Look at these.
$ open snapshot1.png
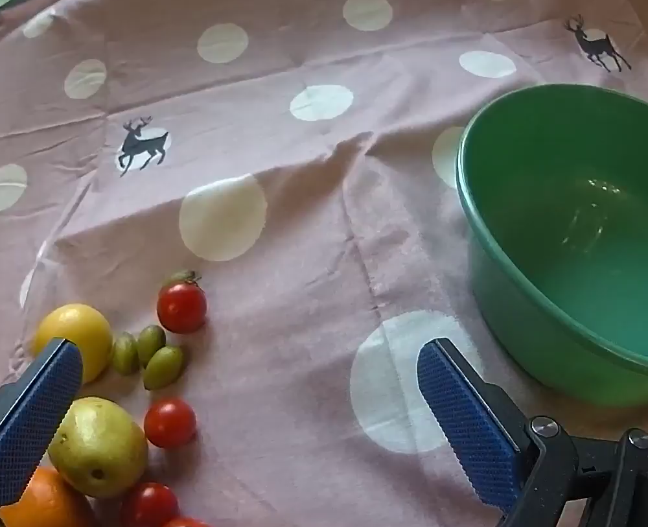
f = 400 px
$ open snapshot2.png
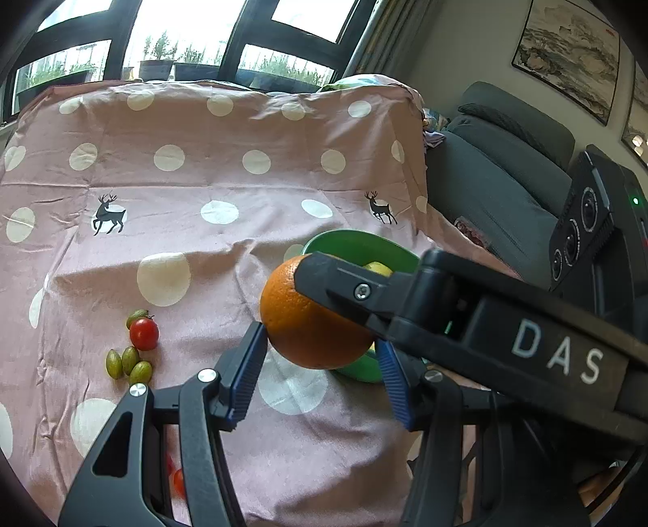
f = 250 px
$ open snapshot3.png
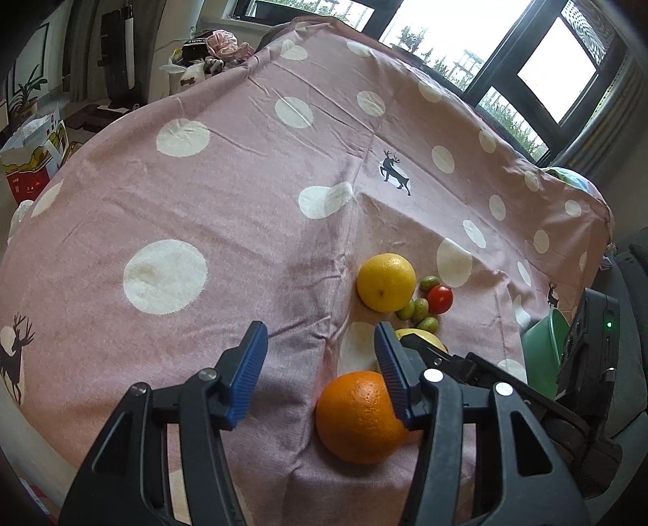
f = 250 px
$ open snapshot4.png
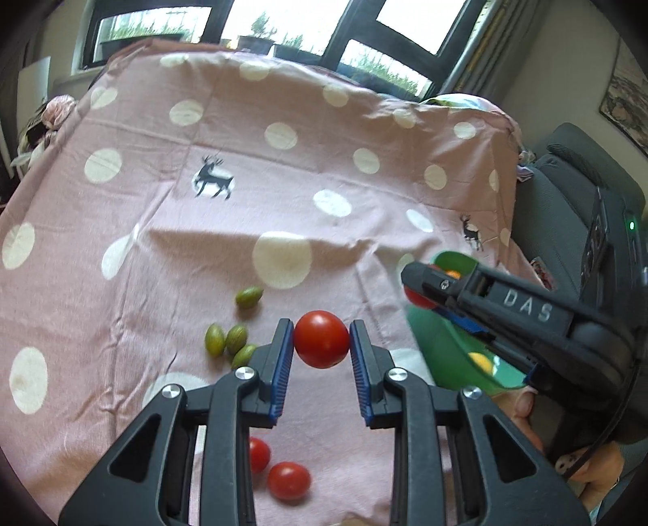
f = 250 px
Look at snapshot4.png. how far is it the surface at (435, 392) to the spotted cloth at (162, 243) approx. 0.259m
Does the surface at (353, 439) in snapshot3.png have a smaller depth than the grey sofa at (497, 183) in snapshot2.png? yes
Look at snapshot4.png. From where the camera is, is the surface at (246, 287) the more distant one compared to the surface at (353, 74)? no
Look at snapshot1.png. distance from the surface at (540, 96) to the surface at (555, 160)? approx. 0.045m
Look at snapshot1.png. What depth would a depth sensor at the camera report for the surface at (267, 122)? approx. 0.380m
